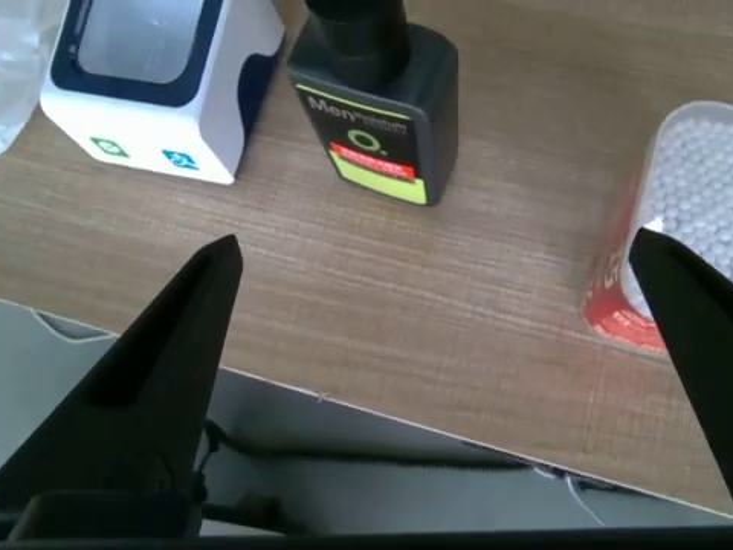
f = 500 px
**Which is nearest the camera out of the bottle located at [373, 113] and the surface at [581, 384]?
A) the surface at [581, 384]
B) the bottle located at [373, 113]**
B) the bottle located at [373, 113]

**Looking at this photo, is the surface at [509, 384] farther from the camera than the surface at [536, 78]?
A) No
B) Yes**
A) No

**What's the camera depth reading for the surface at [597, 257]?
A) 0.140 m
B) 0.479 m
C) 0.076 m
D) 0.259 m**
D) 0.259 m

